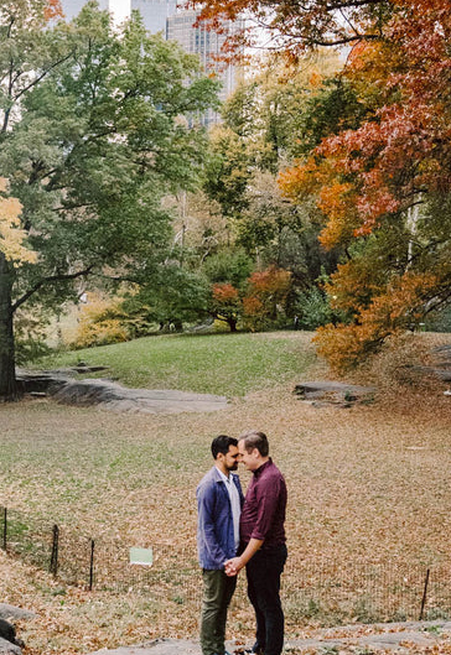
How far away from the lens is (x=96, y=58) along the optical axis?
90.4ft

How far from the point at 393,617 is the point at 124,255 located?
21.2 metres

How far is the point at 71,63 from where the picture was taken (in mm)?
26826

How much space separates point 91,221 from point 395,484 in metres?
16.4

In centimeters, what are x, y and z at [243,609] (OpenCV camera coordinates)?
(21, 320, 901)

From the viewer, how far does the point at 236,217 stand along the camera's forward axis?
1679 inches

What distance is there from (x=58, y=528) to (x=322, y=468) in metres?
6.46

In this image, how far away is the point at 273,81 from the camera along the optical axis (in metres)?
40.3

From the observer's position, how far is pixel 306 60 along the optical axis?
11.7 m

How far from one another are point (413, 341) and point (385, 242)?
6371 millimetres

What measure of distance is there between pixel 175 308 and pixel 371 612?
3087cm

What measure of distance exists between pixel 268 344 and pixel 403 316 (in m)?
12.1

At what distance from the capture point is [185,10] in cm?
1168

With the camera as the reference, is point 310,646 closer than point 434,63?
Yes

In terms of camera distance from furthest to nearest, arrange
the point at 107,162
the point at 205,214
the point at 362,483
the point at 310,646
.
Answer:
the point at 205,214 > the point at 107,162 > the point at 362,483 > the point at 310,646

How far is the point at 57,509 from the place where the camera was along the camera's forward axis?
44.6 ft

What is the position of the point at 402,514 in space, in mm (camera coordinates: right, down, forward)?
(2819, 2979, 12523)

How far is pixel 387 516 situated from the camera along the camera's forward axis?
489 inches

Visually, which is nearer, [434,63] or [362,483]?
[434,63]

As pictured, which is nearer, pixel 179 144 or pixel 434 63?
pixel 434 63

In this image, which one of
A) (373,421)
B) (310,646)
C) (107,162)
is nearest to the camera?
(310,646)

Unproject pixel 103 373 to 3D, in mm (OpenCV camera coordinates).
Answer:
(-4759, 1776, 30863)

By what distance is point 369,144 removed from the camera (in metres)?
10.4
